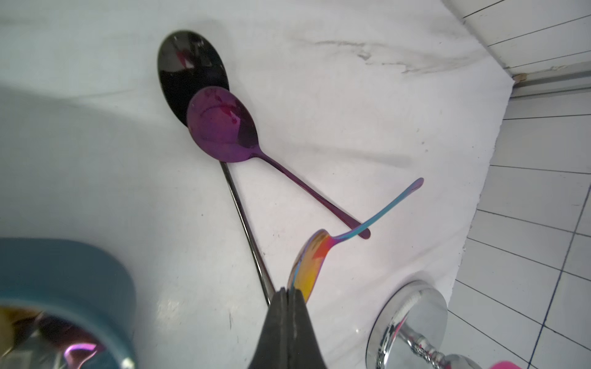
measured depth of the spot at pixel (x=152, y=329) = 14.7 centimetres
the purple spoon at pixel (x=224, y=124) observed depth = 12.5 centimetres
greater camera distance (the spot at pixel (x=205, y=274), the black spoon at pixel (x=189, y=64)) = the spot at pixel (x=205, y=274)
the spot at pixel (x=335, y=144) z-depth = 19.2 centimetres
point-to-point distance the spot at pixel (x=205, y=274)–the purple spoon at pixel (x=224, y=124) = 10.5 centimetres
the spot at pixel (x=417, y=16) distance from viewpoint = 21.3 centimetres
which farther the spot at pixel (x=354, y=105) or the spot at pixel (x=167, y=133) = the spot at pixel (x=354, y=105)
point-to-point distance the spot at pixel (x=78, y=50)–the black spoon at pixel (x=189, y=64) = 5.6 centimetres
